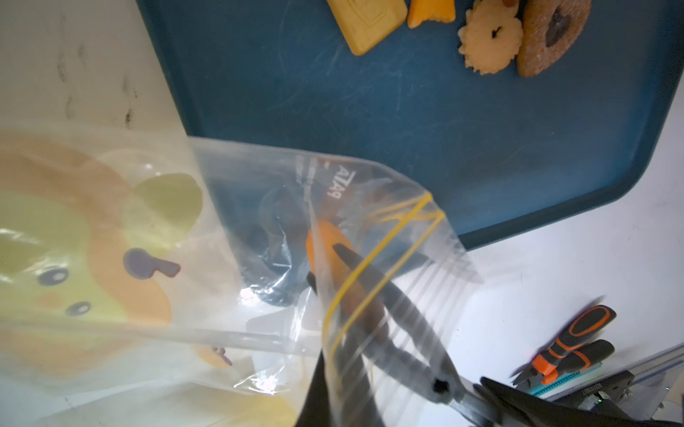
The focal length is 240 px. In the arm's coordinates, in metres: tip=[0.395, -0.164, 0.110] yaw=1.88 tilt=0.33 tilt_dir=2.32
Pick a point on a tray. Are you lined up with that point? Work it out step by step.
Tray: at (371, 130)
Spot straight below the gripper: (305, 245)
Offset right in the picture ≈ 0.045 m
Offset up in the picture ≈ 0.076 m
Picture right, in the arm's axes = (cos(yaw), sin(yaw)) = (cos(1.88), sin(1.88)) = (-0.304, 0.953)
Picture up, in the arm's axes = (-sin(yaw), cos(yaw)) = (-0.953, -0.304)
Move = offset right · picture right + offset up · picture up = 0.045 · (-0.304, 0.953) + 0.076 · (-0.953, -0.304) = (-0.086, 0.020) m
Goal = tip + move = (0.395, -0.164) + (-0.086, 0.020) = (0.309, -0.144) m
Distance to move = √((-0.086)² + 0.020²) = 0.088 m
Lined up (within 0.02 m)? 0.088 ≥ 0.02, so no
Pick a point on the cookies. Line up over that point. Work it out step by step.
Cookies: at (487, 41)
Spot straight below the gripper: (305, 245)
Offset right in the picture ≈ 0.119 m
Offset up in the picture ≈ 0.126 m
Picture right, in the arm's axes = (cos(yaw), sin(yaw)) = (cos(1.88), sin(1.88)) = (-0.304, 0.953)
Picture up, in the arm's axes = (-sin(yaw), cos(yaw)) = (-0.953, -0.304)
Move = offset right · picture right + offset up · picture up = 0.119 · (-0.304, 0.953) + 0.126 · (-0.953, -0.304) = (-0.156, 0.075) m
Goal = tip + move = (0.395, -0.164) + (-0.156, 0.075) = (0.239, -0.089) m
Distance to move = √((-0.156)² + 0.075²) = 0.173 m
Lined up to begin with (within 0.02 m)? 0.173 ≥ 0.02, so no
